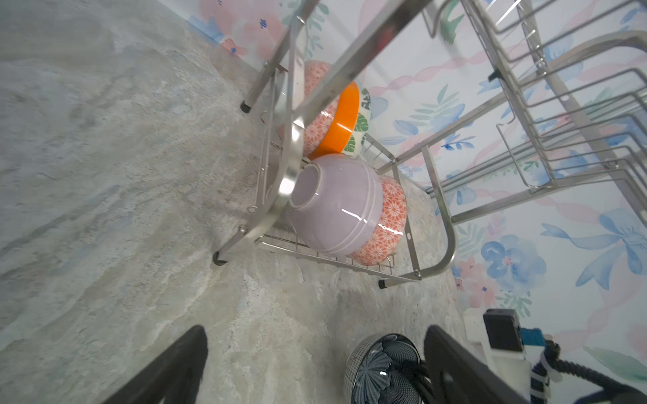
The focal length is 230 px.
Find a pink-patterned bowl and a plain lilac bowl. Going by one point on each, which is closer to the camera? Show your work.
Pink-patterned bowl: pixel (380, 246), depth ≈ 26.3 cm
Plain lilac bowl: pixel (338, 194), depth ≈ 21.8 cm
Depths: 21.8 < 26.3
Closer: plain lilac bowl
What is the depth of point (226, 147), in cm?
31.3
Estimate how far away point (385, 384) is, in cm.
29.2
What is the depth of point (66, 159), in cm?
19.9
